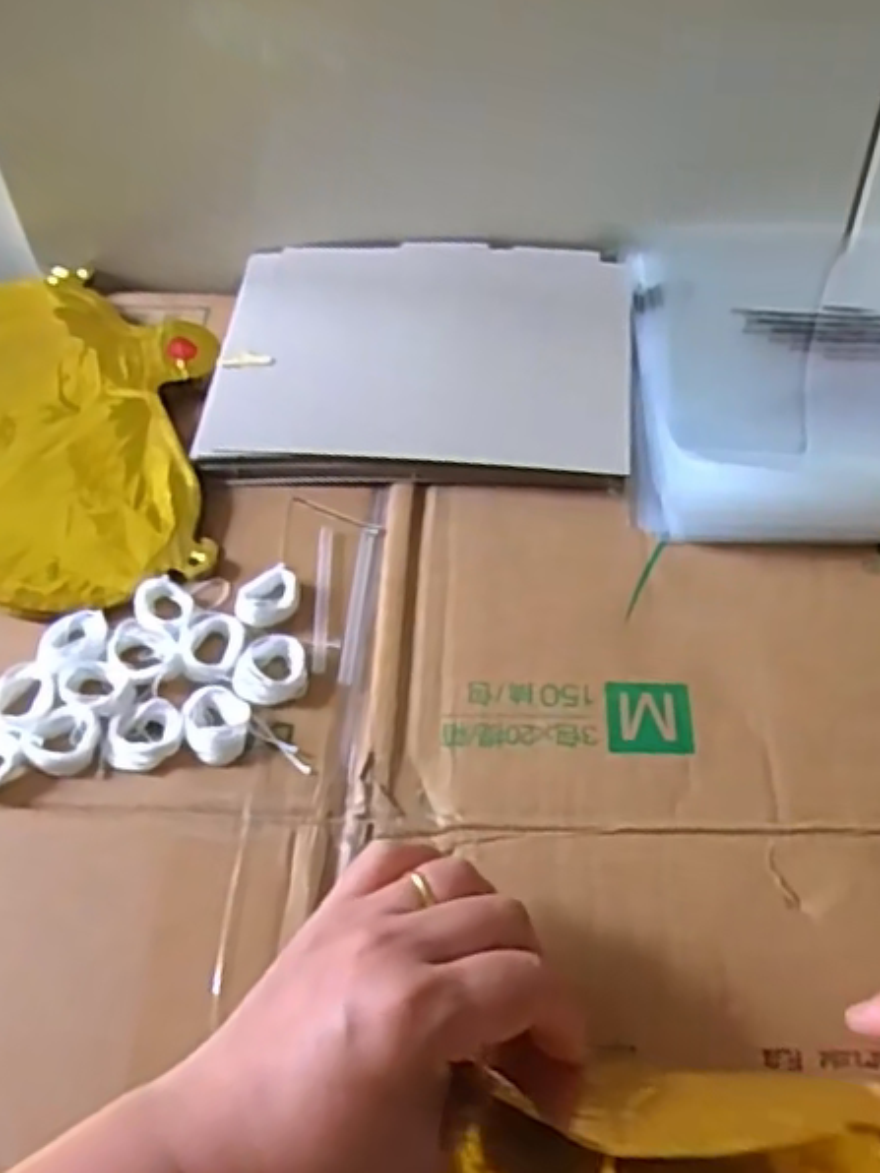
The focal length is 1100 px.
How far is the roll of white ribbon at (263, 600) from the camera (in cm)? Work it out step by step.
Endpoints: (235, 616), (297, 578)
True span: about 3.1 cm
Span in pixels = sqrt((297 - 235)^2 + (616 - 578)^2) = 73 px
Depth = focal length * true span / span in pixels = 1100 * 3.1 / 73 = 46.7 cm
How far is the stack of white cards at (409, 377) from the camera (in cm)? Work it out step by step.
Endpoints: (218, 355), (632, 366)
True span: about 21.1 cm
Span in pixels = sqrt((632 - 218)^2 + (366 - 355)^2) = 414 px
Depth = focal length * true span / span in pixels = 1100 * 21.1 / 414 = 56.1 cm
